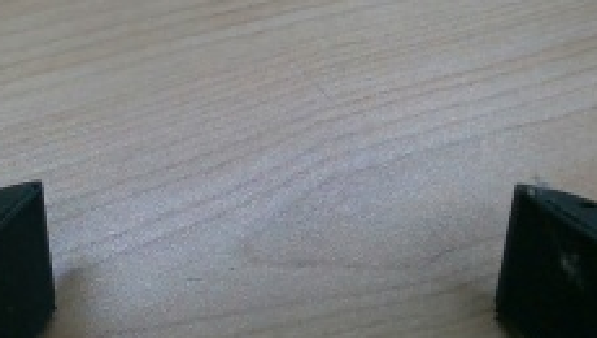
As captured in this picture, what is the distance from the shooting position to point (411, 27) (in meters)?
0.140

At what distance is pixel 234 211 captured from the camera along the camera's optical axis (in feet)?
0.362

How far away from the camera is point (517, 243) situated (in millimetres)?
92

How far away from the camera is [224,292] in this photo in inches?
4.03

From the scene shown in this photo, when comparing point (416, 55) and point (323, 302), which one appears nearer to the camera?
point (323, 302)

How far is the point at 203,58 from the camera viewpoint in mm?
128

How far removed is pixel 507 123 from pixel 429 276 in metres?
0.042

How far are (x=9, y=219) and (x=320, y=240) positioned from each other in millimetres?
58

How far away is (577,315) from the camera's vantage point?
0.081 meters

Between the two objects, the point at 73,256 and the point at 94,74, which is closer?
the point at 73,256

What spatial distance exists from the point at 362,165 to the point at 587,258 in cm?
4.9

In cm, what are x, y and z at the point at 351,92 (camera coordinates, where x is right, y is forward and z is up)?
(1.1, 12.8, 1.7)

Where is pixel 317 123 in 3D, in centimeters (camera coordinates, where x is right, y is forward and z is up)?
(0.4, 12.3, 1.0)

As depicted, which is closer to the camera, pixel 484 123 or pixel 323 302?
pixel 323 302

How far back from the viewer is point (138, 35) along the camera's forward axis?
0.423 feet

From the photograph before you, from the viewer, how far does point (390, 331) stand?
0.339 ft

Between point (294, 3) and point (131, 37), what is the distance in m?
0.040
